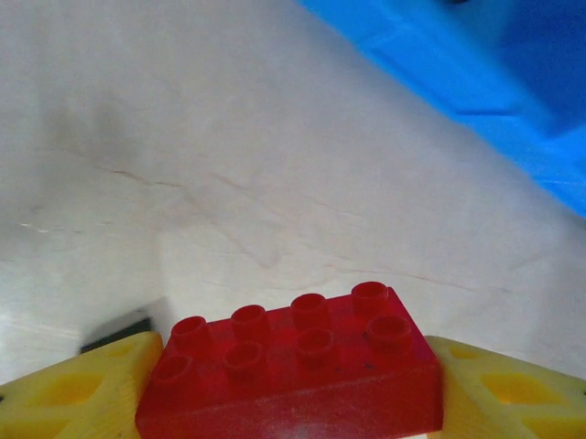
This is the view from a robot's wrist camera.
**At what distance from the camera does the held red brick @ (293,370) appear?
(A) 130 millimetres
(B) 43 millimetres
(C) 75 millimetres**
C

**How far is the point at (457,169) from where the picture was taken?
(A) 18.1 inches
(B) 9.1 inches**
B

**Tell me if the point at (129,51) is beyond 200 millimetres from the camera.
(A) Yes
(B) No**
B

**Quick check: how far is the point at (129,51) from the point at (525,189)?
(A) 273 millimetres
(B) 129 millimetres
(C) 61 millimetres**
A

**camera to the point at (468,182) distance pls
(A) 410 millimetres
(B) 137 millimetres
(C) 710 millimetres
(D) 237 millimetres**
D

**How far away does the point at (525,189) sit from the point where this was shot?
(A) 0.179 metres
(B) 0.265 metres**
B

